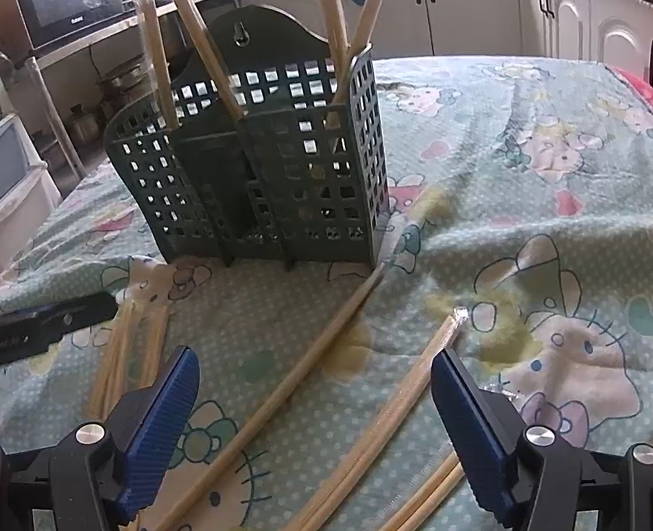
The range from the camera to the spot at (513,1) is 125.4 cm.
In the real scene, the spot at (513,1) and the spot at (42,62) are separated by 169.4 cm, point to point.
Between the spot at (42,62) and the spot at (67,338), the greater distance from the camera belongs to the spot at (42,62).
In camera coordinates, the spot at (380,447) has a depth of 16.0 cm.
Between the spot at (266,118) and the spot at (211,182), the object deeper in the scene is the spot at (211,182).
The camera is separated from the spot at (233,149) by 21.4 cm.
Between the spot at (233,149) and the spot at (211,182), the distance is 3.3 cm.
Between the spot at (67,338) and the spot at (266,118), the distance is 22.1 cm.
